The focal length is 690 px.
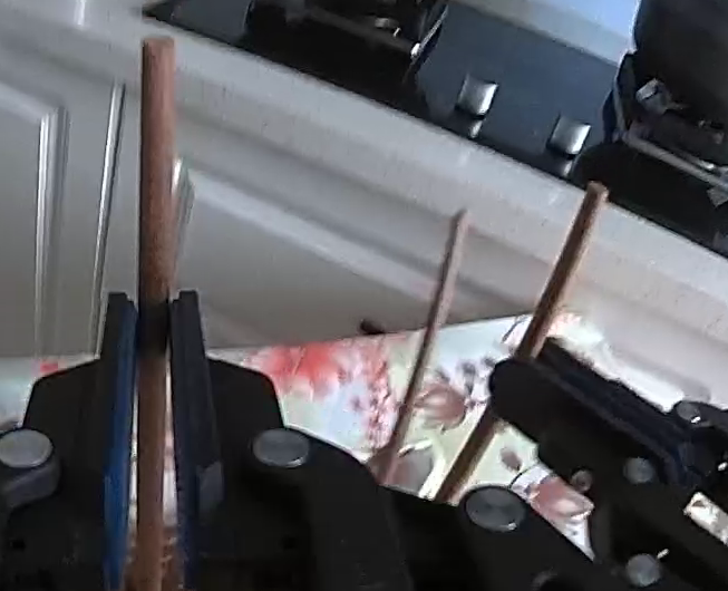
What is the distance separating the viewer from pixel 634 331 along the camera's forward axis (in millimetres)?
617

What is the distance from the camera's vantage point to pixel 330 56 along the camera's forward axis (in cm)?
67.7

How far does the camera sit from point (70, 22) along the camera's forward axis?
59.1cm

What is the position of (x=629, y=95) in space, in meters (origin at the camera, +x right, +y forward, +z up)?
(0.326, 0.755, 0.212)

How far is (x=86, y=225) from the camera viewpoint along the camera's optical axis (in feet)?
2.49

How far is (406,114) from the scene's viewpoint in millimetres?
627

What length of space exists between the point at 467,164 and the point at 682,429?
17.98 inches

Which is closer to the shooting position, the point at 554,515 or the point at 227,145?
the point at 554,515

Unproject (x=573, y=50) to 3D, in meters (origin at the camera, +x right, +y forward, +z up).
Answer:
(0.330, 0.955, 0.338)

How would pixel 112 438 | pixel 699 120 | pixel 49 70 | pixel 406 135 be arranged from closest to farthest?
pixel 112 438, pixel 406 135, pixel 49 70, pixel 699 120

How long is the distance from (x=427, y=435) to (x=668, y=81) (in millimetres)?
496

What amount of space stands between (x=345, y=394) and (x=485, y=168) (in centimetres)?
23.7

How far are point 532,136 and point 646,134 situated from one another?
17.0 cm

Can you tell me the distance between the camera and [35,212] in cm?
77.4

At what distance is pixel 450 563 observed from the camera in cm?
8.1

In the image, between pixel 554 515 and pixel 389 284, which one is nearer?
pixel 554 515

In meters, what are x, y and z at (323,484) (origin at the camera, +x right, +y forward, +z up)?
(-0.004, 0.081, -0.023)

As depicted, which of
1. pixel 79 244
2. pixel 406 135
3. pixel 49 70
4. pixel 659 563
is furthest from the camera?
pixel 79 244

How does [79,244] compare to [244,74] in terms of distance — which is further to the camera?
[79,244]

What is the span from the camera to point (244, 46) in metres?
0.64

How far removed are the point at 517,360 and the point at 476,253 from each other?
0.45m

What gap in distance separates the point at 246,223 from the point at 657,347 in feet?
1.41

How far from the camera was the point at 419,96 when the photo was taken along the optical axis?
0.67 m
